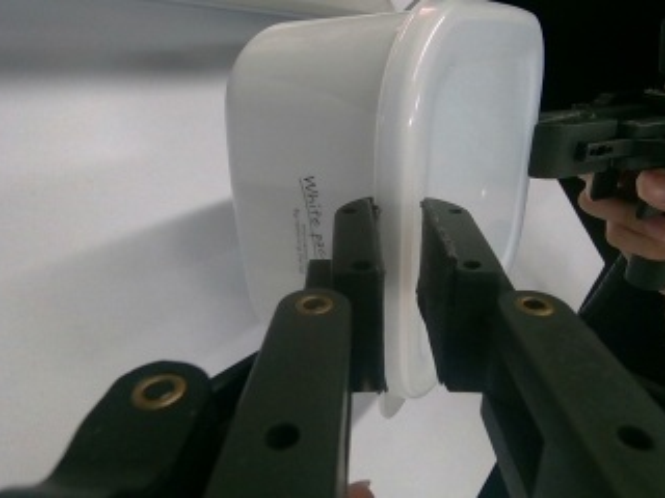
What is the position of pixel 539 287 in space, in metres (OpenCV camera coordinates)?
(0.184, 0.034, 0.386)

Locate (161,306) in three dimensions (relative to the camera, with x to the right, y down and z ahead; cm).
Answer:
(-6.5, 2.2, 17.7)

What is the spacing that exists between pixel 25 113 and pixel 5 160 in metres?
0.022

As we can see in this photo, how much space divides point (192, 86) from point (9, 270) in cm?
12.0

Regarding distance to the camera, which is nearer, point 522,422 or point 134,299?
point 522,422

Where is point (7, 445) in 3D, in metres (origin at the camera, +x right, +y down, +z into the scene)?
(-0.092, 0.056, 0.135)

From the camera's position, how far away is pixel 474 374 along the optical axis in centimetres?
8.6

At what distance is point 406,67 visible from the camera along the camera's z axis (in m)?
0.106

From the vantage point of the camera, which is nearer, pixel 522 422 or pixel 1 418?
pixel 522 422

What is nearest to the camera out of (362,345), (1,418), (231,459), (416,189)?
(231,459)

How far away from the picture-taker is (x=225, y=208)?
0.695 ft

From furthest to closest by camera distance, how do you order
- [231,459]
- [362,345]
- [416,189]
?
[416,189] → [362,345] → [231,459]

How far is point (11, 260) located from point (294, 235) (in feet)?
0.297

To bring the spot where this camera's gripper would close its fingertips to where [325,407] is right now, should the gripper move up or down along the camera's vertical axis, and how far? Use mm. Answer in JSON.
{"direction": "down", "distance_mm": 24}

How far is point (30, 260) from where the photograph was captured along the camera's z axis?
0.156 metres

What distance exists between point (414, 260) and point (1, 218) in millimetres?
136

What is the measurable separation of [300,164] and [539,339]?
0.101 metres

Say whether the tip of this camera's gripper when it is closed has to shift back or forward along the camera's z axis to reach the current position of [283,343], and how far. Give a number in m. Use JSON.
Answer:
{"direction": "back", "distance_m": 0.039}

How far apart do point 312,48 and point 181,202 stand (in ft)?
0.308

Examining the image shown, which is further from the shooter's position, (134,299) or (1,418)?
(134,299)

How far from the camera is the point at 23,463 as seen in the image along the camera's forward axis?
13.6 centimetres

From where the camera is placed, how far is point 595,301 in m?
0.442

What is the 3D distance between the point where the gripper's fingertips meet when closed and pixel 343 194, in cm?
3.5

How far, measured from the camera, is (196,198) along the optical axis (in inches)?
8.06

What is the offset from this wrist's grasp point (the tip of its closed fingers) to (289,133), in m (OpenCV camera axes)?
(-0.027, -0.032, 0.040)

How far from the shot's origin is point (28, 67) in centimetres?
18.0

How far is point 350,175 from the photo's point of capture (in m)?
0.133
